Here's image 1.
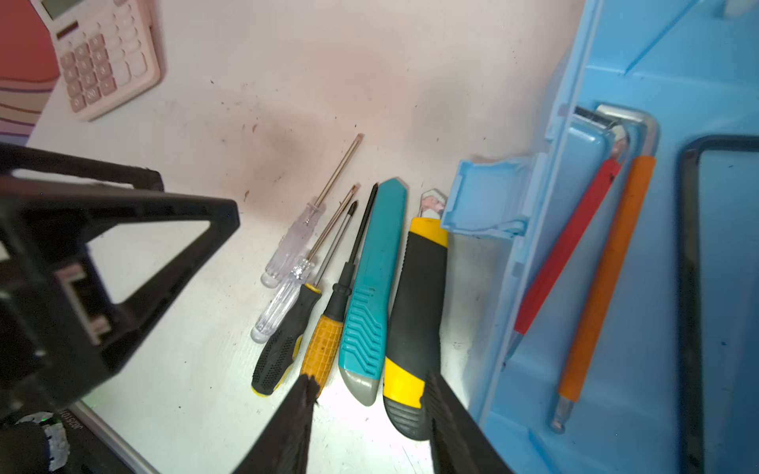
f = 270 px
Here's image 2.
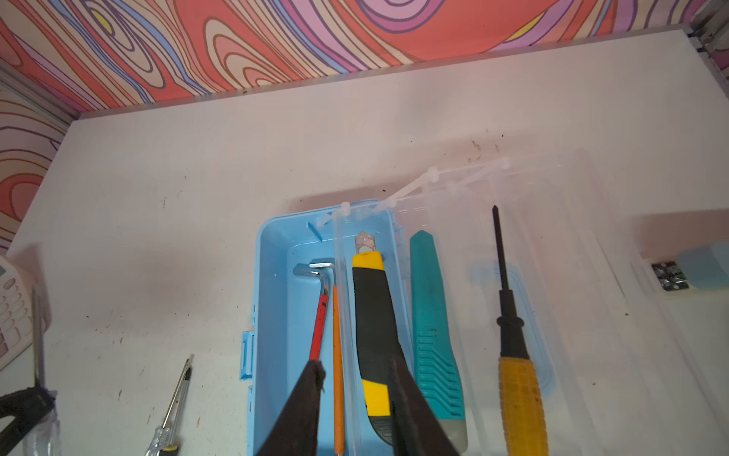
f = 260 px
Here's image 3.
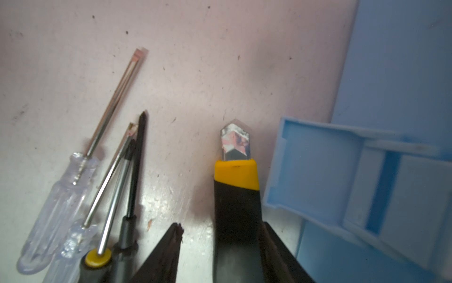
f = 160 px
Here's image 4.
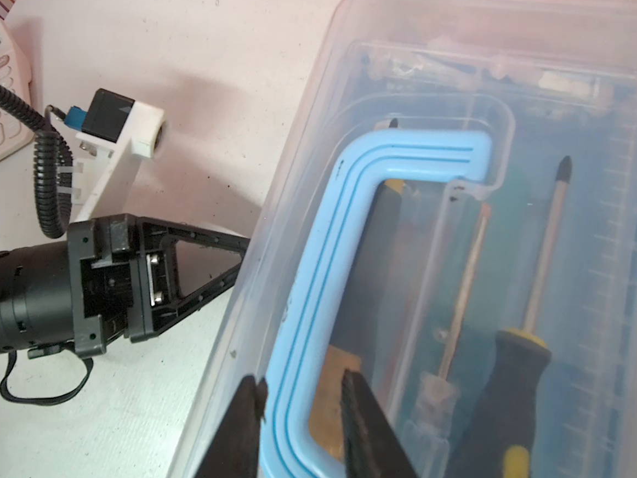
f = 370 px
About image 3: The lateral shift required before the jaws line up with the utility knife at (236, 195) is 14 millimeters to the right.
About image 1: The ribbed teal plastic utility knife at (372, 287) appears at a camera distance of 200 millimeters.
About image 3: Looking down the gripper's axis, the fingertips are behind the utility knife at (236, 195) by 15 millimeters.
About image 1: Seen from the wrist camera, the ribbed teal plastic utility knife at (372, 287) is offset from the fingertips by 8 millimeters to the right.
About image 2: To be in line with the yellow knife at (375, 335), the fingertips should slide 23 millimeters to the right.
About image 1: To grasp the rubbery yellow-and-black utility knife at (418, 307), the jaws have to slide right.
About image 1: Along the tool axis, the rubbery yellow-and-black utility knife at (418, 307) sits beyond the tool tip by 85 millimeters.
